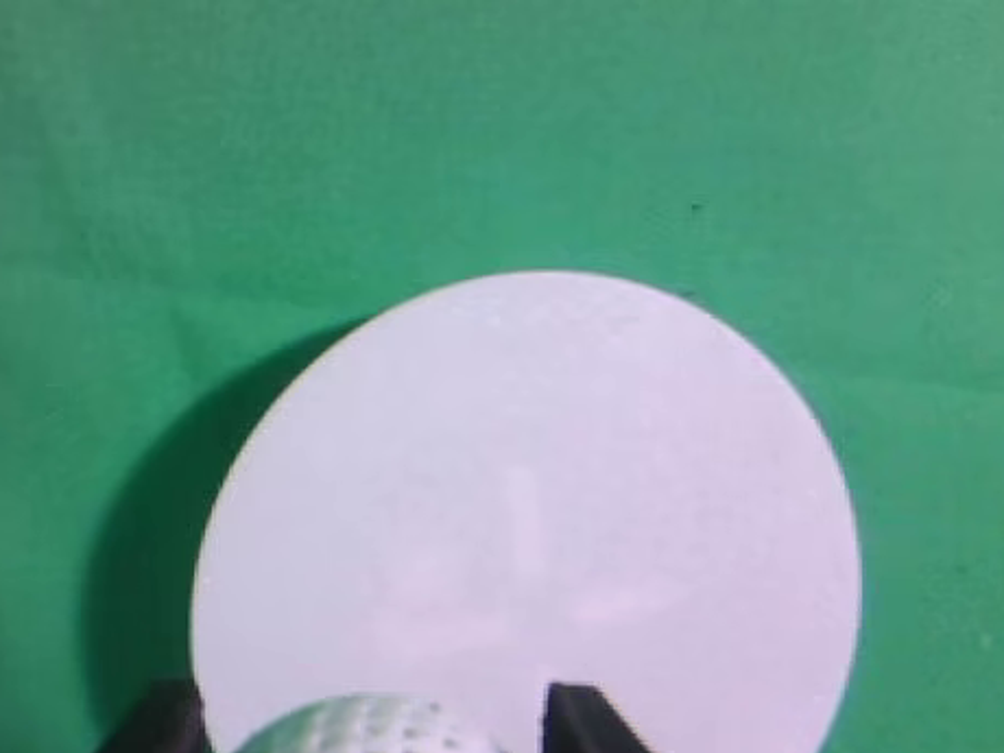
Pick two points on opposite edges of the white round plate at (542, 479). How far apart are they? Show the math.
Actual size ≈ 11.5 cm
Opposite edges: (225, 486), (859, 587)
Size in the image = √((859 − 225)² + (587 − 486)²) = 642 px
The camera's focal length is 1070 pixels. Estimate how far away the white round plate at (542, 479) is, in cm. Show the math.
Depth = focal length × actual size / size in the image = 1070 × 11.5 / 642 = 19.2 cm
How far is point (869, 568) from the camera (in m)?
0.197
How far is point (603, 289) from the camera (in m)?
0.185
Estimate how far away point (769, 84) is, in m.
0.191
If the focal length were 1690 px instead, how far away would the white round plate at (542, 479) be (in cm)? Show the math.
Depth = focal length × actual size / size in the image = 1690 × 11.5 / 642 = 30.3 cm
